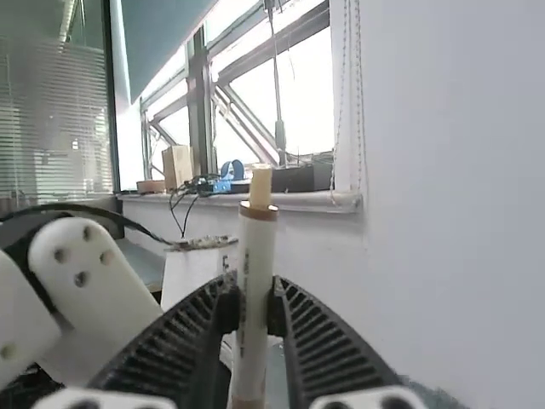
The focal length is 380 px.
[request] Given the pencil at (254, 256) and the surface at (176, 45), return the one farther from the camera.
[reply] The surface at (176, 45), by depth.
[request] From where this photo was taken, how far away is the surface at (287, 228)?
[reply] It's roughly 0.817 metres from the lens.
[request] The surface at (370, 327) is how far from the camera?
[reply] It's 0.629 metres away.
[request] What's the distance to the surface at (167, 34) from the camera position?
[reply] Estimated at 1.857 metres.
